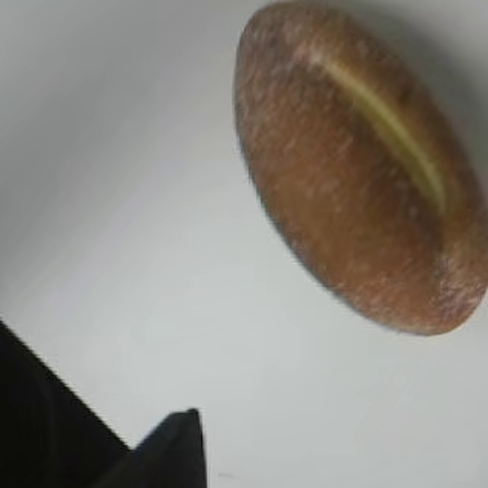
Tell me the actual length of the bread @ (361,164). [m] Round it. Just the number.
0.11
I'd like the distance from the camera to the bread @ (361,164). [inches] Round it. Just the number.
8
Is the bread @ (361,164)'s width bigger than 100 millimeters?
No
